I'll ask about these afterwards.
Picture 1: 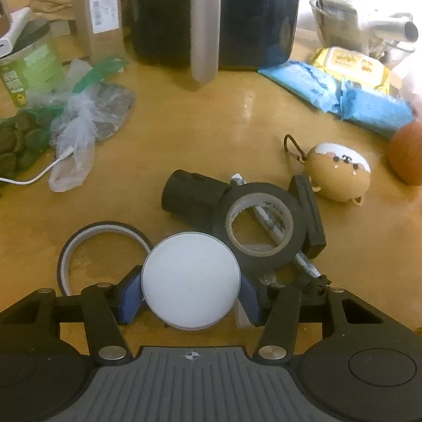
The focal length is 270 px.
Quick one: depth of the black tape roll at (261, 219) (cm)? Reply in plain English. The black tape roll at (261, 219) sits 22.5 cm from the camera.
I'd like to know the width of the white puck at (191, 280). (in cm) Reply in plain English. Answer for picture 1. Edge to edge, the white puck at (191, 280) spans 5.1 cm.
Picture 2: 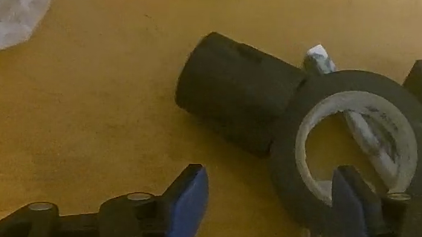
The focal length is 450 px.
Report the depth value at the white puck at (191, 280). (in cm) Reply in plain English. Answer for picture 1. The white puck at (191, 280) has a depth from the camera of 13.1 cm.
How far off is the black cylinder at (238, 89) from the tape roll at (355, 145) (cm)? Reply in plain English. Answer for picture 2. As the crow flies, the tape roll at (355, 145) to the black cylinder at (238, 89) is 7.0 cm.
